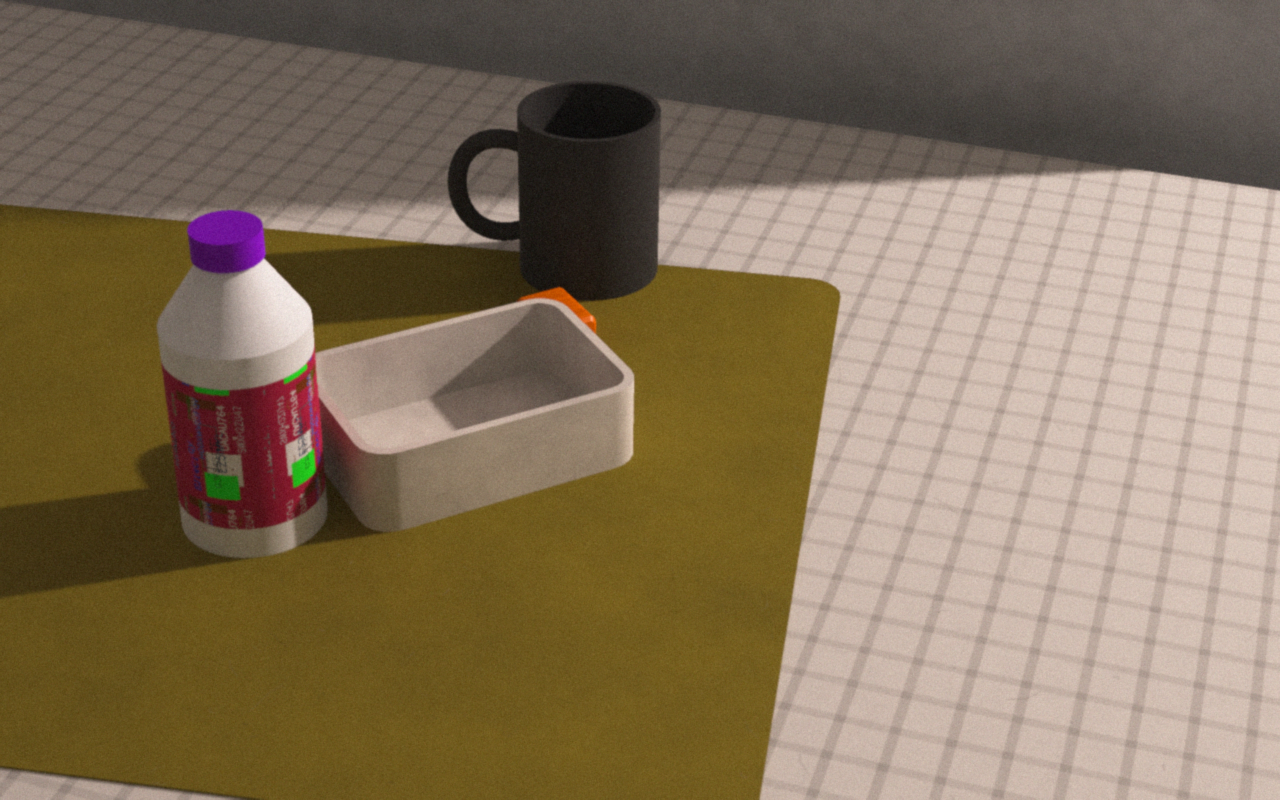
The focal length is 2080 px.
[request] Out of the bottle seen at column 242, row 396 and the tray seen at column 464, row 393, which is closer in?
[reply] the bottle
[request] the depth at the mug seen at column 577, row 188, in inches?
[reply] roughly 41.2 in
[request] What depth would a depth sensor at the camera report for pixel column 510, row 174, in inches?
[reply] roughly 47.5 in
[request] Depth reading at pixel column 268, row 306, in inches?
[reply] roughly 33.2 in
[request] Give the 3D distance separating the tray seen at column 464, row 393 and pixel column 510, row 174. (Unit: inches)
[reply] roughly 9.6 in
